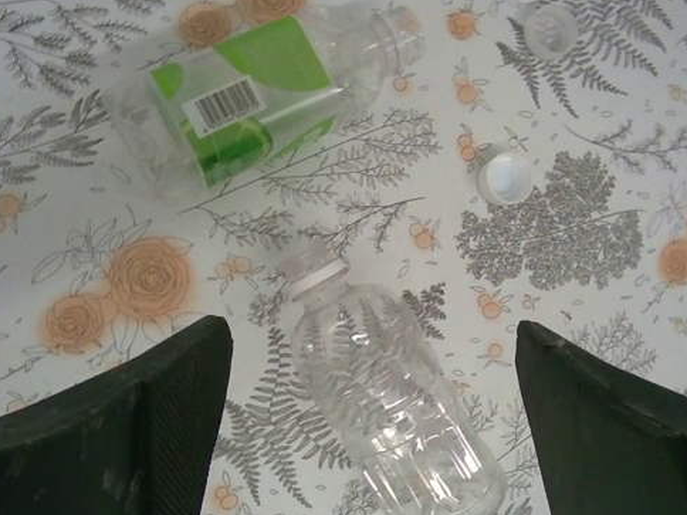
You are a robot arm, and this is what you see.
Before I pick it up, is the green-labelled bottle at (251,95) wider than 10 cm?
No.
Tell me: the green-labelled bottle at (251,95) or the unlabelled bottle at (393,406), which is nearer the camera?
The green-labelled bottle.
How far off is the green-labelled bottle at (251,95) from the whitish cap at (310,278)? (in centimeters)
8.9 cm.
